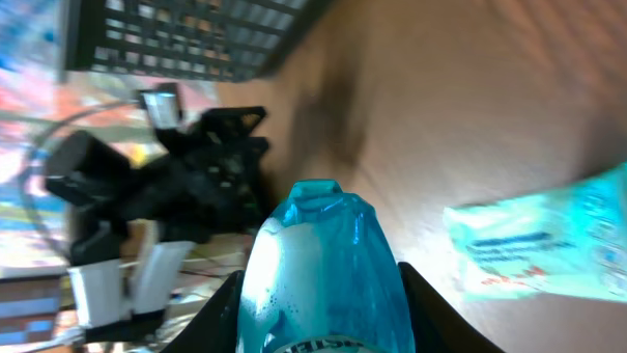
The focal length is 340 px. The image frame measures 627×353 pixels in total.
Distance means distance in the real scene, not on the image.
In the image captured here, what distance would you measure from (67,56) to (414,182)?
0.388 metres

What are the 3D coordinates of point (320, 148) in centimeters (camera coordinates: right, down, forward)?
(1.0, -3.6, 44.1)

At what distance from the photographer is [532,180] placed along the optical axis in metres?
0.250

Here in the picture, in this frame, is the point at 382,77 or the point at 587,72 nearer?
the point at 587,72

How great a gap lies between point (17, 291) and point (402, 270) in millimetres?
1913

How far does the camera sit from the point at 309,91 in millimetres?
462

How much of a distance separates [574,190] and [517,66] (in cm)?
10.4

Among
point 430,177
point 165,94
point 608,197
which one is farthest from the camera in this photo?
point 165,94

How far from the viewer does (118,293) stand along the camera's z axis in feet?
1.538

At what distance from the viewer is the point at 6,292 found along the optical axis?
1.408 m

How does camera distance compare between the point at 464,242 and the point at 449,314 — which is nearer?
the point at 449,314

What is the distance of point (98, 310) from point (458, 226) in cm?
48.0

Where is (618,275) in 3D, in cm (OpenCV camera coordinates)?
(17.7, 5.7, 19.3)

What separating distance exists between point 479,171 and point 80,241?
428 mm

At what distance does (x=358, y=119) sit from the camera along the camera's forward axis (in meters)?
0.391

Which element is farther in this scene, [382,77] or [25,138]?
[25,138]

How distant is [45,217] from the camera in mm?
1300

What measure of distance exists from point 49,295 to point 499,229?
190.6cm

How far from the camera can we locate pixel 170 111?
351 mm

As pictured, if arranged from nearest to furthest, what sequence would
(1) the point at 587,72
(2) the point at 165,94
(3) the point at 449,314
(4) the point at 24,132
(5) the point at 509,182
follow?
1. (3) the point at 449,314
2. (1) the point at 587,72
3. (5) the point at 509,182
4. (2) the point at 165,94
5. (4) the point at 24,132

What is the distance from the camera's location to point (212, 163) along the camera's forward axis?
0.353 m

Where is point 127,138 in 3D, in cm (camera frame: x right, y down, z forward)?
(-61.3, -12.5, 110.8)

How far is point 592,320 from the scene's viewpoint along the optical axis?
221 millimetres
